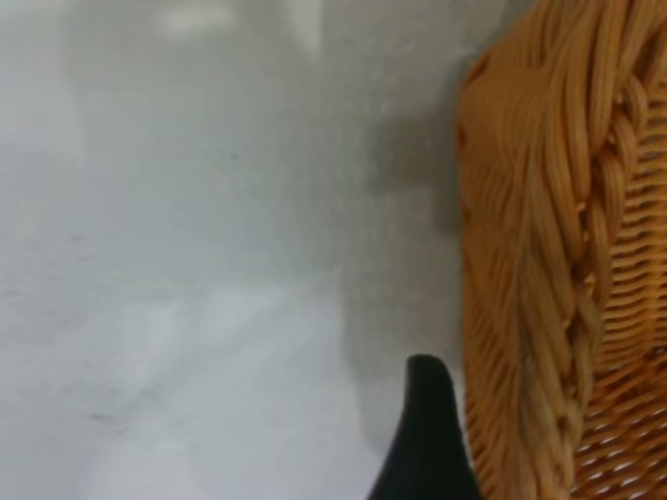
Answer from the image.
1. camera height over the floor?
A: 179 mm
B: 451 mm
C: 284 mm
A: 179 mm
